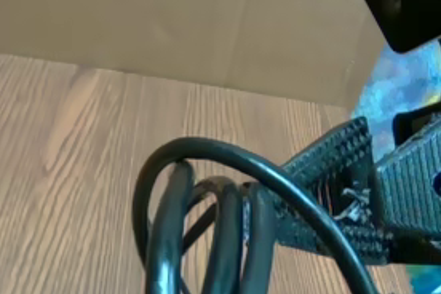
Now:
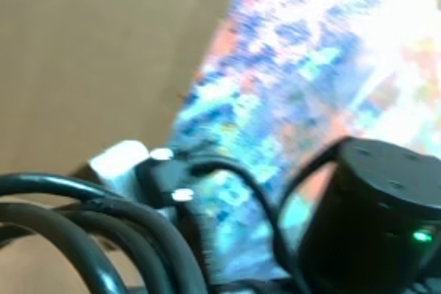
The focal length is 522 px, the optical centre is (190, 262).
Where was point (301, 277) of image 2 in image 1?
moved
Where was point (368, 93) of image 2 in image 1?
out of view
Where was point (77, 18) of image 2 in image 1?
out of view
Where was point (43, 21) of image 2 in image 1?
out of view
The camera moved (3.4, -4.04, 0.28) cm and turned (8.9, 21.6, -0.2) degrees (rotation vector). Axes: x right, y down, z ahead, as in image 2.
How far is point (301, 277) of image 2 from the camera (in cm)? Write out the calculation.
Match in image 1: it moved, so can't triangulate
Estimated depth ~ 24.7 cm
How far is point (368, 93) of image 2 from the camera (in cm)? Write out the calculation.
Match in image 1: out of view, so can't triangulate
Estimated depth ~ 87.4 cm
